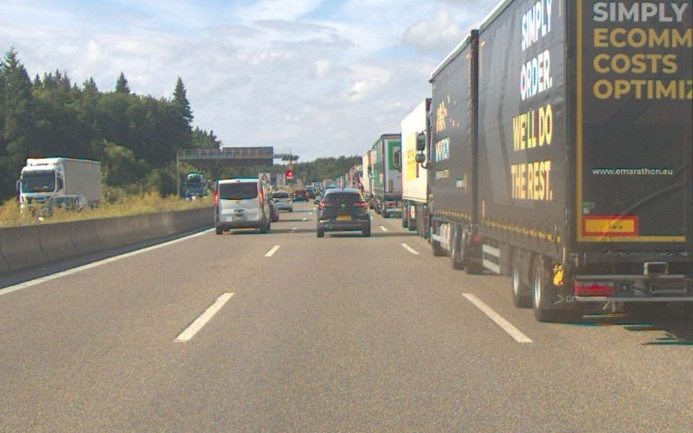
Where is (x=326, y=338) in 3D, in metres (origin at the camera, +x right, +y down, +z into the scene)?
(-0.21, 1.21, 13.64)

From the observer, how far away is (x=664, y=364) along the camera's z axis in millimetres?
11902

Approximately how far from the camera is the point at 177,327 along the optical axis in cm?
1490

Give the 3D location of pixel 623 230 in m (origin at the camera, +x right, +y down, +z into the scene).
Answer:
(2.75, 0.13, 12.95)

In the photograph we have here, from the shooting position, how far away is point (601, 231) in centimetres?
1288

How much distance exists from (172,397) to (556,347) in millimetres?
4590

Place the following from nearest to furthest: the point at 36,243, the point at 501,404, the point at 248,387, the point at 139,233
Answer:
the point at 501,404 → the point at 248,387 → the point at 36,243 → the point at 139,233

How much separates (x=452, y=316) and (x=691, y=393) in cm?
606

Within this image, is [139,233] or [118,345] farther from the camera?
[139,233]

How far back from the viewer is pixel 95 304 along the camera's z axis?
17999 mm

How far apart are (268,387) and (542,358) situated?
3.08 meters

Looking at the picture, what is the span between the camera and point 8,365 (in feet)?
38.4

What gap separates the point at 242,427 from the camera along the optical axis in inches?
340

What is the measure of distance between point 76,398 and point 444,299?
921cm

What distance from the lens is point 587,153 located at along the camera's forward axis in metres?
12.9

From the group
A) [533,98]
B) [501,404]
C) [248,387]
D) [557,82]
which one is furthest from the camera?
[533,98]

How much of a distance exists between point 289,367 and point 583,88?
405 centimetres

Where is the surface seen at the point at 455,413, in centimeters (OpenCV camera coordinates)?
(75, 129, 902)

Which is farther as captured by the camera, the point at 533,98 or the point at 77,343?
the point at 533,98

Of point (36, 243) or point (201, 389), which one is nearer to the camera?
point (201, 389)

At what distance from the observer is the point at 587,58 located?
12.9 meters

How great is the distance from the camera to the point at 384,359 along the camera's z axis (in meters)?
12.1

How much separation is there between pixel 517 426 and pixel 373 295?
10.5m
